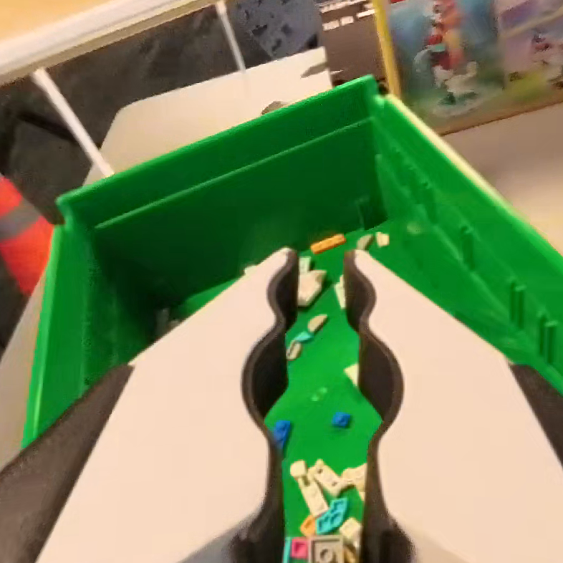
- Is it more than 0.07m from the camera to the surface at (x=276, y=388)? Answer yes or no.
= yes
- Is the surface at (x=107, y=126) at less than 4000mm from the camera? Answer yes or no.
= yes
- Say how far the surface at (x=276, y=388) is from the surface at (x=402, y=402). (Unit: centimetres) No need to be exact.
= 3
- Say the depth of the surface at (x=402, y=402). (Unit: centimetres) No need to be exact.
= 9
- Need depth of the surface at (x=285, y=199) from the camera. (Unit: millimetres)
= 402
